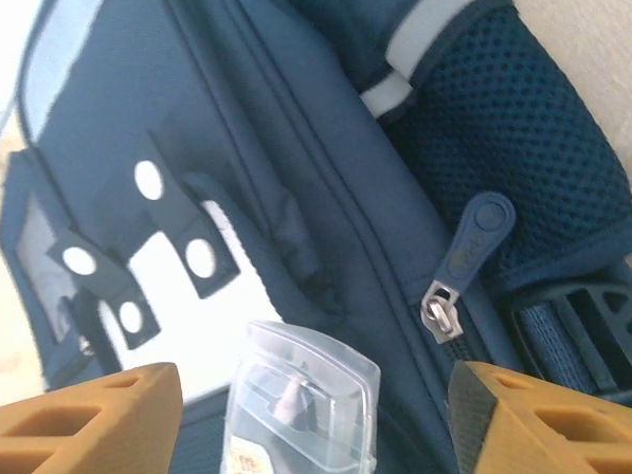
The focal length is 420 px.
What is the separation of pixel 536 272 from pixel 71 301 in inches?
9.35

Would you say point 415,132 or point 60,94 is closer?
point 415,132

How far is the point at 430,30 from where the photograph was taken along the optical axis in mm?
116

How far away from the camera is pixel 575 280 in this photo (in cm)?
11.1

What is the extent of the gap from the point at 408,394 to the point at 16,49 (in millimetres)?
638

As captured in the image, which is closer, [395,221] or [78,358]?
[395,221]

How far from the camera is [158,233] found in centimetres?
15.8

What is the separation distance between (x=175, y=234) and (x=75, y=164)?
7.8cm

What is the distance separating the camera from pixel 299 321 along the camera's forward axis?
0.12 meters

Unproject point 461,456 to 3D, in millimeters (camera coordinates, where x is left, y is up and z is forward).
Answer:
(-31, -47, 89)

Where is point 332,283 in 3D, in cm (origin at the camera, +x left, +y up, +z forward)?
(-0.5, -1.5, 13.4)

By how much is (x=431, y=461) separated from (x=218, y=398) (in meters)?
0.08

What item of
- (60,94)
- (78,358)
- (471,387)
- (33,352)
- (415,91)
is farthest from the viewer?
(33,352)

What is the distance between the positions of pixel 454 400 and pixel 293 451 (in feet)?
0.15

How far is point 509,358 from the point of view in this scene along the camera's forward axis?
120 mm

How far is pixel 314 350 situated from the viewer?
107 millimetres

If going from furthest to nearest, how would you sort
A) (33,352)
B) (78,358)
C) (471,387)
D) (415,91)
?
1. (33,352)
2. (78,358)
3. (415,91)
4. (471,387)

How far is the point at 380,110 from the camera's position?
0.14 metres

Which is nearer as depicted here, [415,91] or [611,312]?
[611,312]

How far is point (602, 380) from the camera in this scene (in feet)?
0.35

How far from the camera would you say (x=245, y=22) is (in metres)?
0.14

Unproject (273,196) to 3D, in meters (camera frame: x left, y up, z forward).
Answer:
(0.013, 0.013, 0.129)

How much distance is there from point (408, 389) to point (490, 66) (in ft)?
0.31
